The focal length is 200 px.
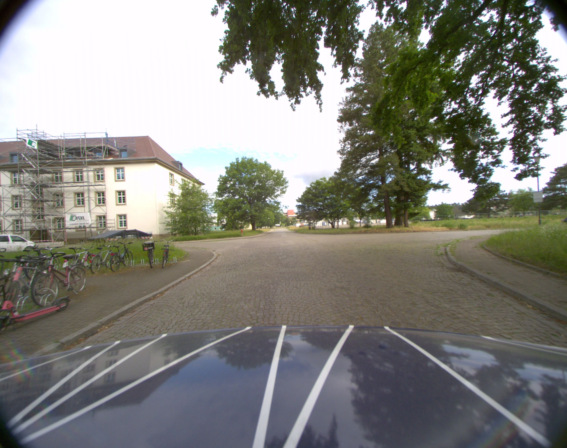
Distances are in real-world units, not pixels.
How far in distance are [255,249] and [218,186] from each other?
3494 centimetres

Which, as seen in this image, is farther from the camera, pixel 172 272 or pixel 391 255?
pixel 391 255

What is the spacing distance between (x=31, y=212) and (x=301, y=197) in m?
45.1

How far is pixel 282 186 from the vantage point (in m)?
46.8

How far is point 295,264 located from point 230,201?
3420 centimetres

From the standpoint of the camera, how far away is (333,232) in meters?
30.7

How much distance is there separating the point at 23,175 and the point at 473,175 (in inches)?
1997

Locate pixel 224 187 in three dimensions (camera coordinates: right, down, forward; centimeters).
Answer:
(-1327, -851, 4385)

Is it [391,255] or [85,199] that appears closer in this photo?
[391,255]

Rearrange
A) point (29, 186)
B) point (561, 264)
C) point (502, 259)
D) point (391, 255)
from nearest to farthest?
point (561, 264) → point (502, 259) → point (391, 255) → point (29, 186)

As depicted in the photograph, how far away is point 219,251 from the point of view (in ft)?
48.8

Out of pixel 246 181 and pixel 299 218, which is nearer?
pixel 246 181

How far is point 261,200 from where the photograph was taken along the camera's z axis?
152 feet

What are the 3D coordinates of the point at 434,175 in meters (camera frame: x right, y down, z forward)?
(16.79, -5.68, 22.32)

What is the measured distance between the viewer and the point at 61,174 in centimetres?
2865

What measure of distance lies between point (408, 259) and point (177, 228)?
91.0ft

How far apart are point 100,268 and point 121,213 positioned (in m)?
27.2

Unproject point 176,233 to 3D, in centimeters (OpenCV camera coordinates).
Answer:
(-1543, 103, 2832)

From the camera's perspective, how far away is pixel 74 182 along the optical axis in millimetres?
29063

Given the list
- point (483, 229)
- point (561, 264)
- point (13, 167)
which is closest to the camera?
point (561, 264)

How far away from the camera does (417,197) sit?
79.5ft

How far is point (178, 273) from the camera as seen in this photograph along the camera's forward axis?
7.81m

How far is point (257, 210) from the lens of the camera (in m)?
46.3
